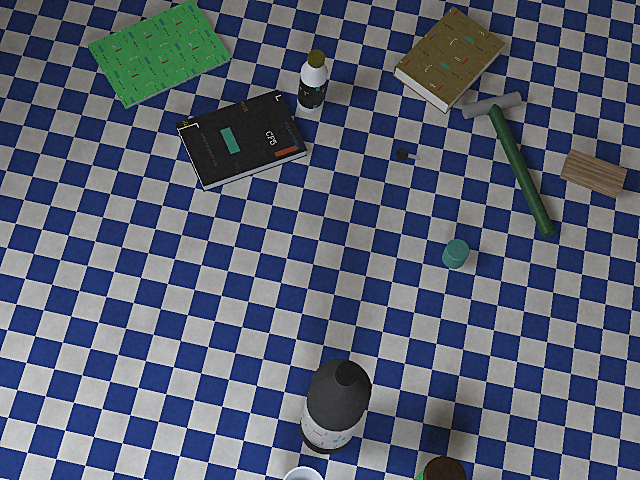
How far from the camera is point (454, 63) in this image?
2028 mm

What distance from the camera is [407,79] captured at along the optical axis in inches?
79.67

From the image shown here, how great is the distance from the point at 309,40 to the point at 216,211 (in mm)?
400

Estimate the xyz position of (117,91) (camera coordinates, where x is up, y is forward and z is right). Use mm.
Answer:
(270, 1967, -368)

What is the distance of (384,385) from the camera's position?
179.9 centimetres

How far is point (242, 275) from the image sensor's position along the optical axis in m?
1.86

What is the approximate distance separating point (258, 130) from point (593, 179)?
610 mm

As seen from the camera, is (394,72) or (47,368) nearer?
(47,368)

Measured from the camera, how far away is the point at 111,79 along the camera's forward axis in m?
1.98

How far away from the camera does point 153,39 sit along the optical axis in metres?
2.02

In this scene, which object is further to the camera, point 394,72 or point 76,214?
point 394,72

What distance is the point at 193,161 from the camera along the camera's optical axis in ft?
6.27

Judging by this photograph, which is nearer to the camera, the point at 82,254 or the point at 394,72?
the point at 82,254

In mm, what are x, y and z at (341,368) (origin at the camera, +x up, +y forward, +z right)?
(-176, 1480, 29)

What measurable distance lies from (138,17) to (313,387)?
87.6cm

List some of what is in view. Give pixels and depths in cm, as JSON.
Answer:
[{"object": "book", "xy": [241, 140], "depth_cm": 193.7}]

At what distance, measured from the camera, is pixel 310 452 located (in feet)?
5.72

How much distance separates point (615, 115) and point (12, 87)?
1.12 m
